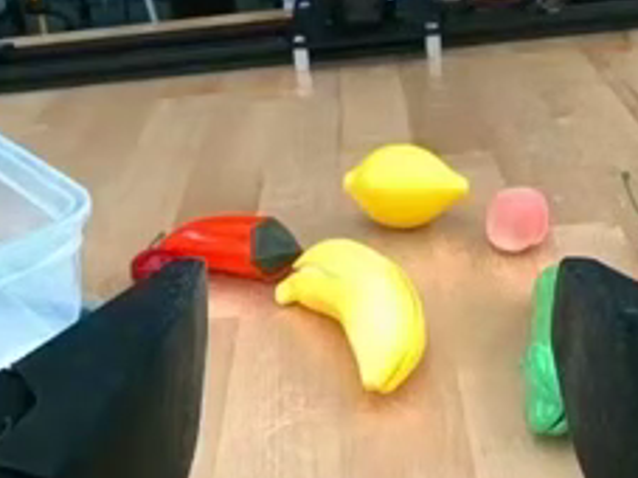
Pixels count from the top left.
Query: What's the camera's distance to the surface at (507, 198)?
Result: 449 millimetres.
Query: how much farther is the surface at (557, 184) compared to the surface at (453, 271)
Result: 68 millimetres.
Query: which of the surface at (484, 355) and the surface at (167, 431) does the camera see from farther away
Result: The surface at (484, 355).
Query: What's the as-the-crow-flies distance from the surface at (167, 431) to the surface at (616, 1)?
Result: 733 millimetres.
